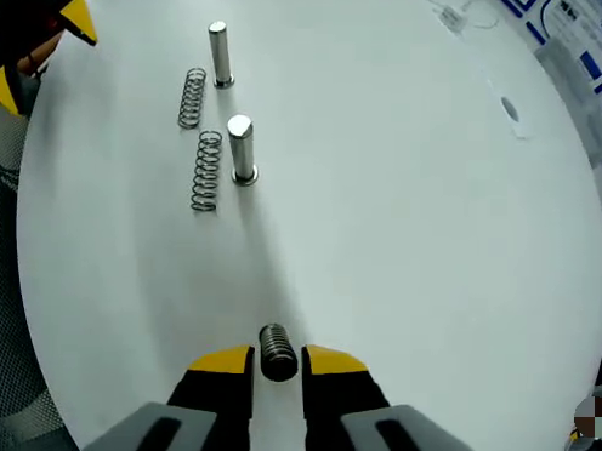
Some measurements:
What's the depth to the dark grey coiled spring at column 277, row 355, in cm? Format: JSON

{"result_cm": 10.2}

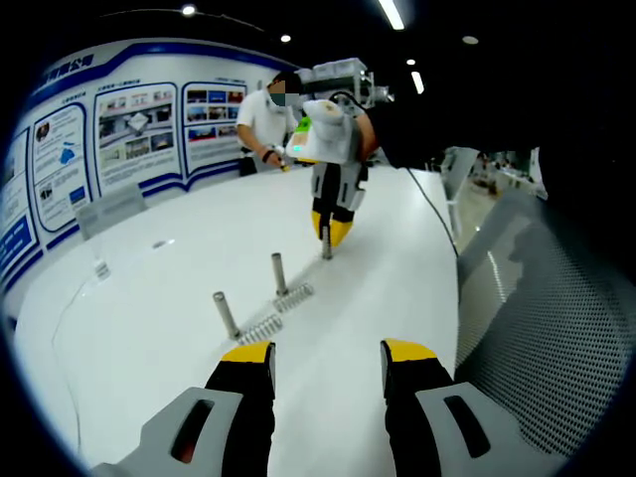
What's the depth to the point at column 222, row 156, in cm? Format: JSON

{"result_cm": 220.6}

